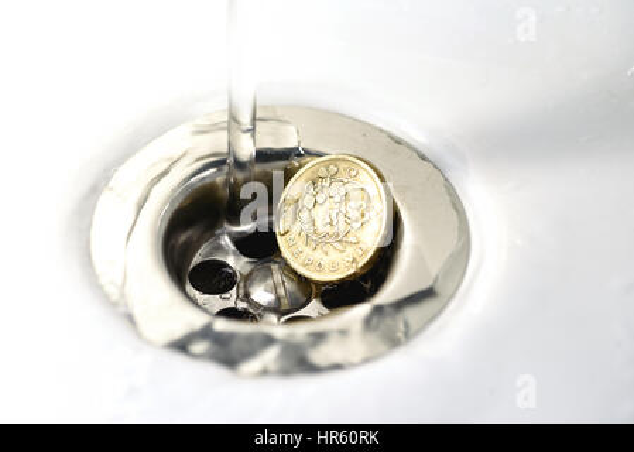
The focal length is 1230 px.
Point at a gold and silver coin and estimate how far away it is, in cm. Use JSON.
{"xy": [333, 218], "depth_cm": 22.7}
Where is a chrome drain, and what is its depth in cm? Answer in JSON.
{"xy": [250, 271], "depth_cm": 23.2}
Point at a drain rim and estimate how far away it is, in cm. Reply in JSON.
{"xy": [222, 331], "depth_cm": 20.3}
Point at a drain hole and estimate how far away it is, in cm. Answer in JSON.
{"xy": [212, 277], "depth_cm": 23.2}
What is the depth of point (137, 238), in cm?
21.5
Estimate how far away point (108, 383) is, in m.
0.198
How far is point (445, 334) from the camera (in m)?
0.207
